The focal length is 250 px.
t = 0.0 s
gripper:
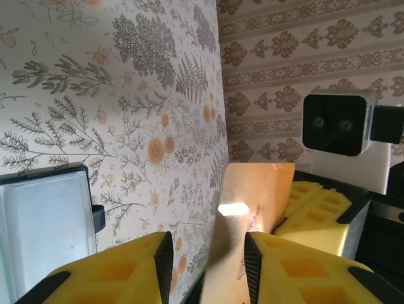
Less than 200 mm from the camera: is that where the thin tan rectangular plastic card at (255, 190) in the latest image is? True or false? True
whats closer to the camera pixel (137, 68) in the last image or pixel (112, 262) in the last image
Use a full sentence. Of the two, pixel (137, 68) in the last image and pixel (112, 262) in the last image, the one nearest the camera is pixel (112, 262) in the last image.
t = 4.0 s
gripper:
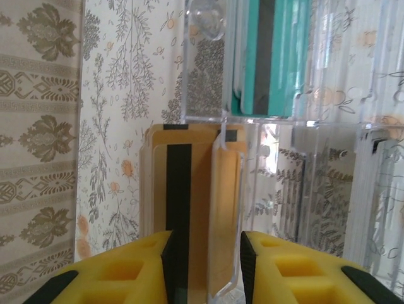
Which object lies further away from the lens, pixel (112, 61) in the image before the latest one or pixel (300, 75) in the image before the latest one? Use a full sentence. Out of pixel (112, 61) in the image before the latest one and pixel (300, 75) in the image before the latest one, the one further from the camera is pixel (300, 75) in the image before the latest one.
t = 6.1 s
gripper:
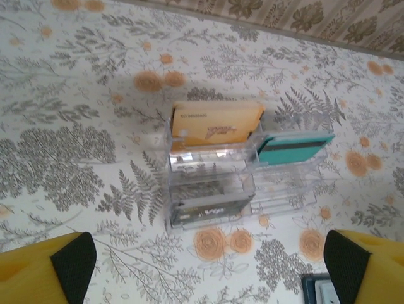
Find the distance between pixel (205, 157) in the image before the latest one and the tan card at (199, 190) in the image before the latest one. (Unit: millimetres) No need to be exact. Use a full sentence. The Euclidean distance from pixel (205, 157) in the image before the latest one to the tan card at (199, 190) in the image before the latest one measures 15 mm.
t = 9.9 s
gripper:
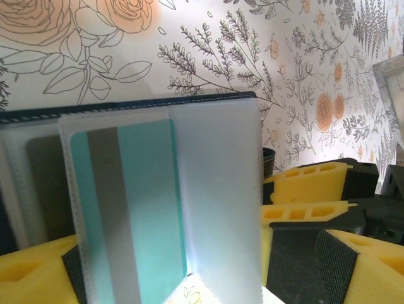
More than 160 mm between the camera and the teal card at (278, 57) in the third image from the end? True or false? False
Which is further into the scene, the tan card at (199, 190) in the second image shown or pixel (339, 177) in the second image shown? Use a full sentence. Ranking the tan card at (199, 190) in the second image shown and pixel (339, 177) in the second image shown by depth, the farther comes out as pixel (339, 177) in the second image shown.
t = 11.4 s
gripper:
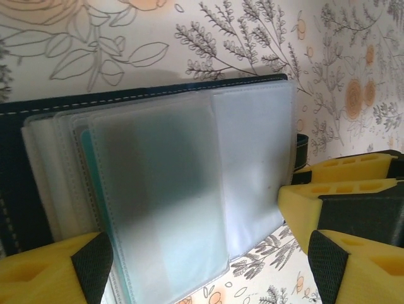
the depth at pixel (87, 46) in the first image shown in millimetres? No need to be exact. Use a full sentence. The picture puts pixel (87, 46) in the first image shown at a depth of 246 mm.
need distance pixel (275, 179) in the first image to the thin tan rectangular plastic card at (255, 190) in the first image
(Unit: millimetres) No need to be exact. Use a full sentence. The distance of pixel (275, 179) in the first image from the thin tan rectangular plastic card at (255, 190) in the first image is about 13 mm.
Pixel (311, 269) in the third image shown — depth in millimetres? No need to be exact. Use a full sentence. The depth of pixel (311, 269) in the third image shown is 321 mm.
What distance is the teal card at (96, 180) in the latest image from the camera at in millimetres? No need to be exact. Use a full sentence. The z-distance from the camera to the teal card at (96, 180) in the latest image is 89 mm.
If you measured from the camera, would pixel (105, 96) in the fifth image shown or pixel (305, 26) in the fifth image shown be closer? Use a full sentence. Comparing how far pixel (105, 96) in the fifth image shown and pixel (305, 26) in the fifth image shown are from the camera, the nearer is pixel (105, 96) in the fifth image shown.
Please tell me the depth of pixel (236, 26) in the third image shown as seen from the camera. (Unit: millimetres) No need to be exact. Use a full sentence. In camera coordinates, pixel (236, 26) in the third image shown has a depth of 462 mm.
